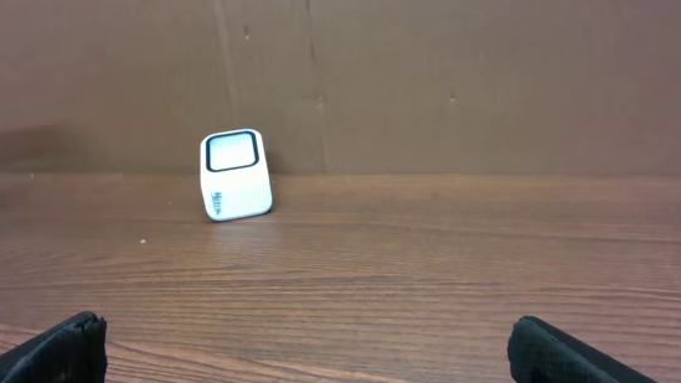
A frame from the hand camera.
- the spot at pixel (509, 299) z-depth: 0.366 m
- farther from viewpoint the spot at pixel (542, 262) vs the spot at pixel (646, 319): the spot at pixel (542, 262)
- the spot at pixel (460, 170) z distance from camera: 0.613 m
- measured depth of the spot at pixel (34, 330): 0.366 m
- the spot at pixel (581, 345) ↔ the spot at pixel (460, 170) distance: 0.554 m
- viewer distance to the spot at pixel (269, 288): 0.402 m
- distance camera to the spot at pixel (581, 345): 0.079 m
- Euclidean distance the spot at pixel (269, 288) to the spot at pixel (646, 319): 0.323 m
